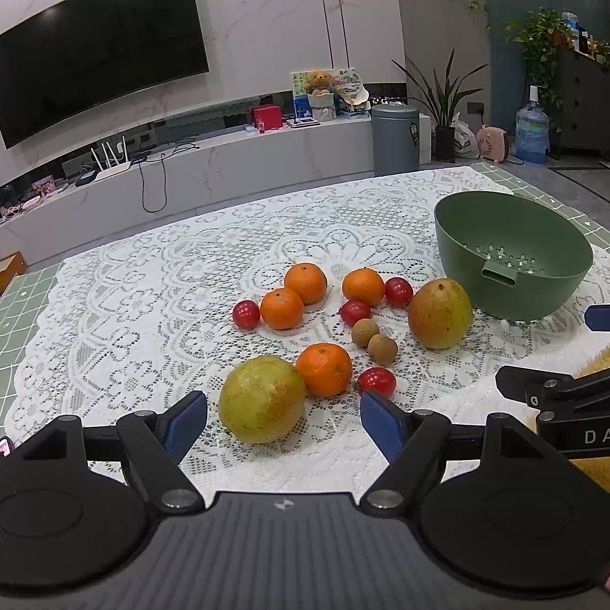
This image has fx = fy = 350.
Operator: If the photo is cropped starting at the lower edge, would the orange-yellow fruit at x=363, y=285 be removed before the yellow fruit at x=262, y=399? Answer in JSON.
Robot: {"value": "no"}
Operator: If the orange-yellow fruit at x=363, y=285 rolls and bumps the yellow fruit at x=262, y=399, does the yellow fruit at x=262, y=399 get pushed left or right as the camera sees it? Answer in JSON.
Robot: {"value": "left"}
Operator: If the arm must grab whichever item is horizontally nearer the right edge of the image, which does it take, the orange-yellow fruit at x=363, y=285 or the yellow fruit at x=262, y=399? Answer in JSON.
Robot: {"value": "the orange-yellow fruit"}
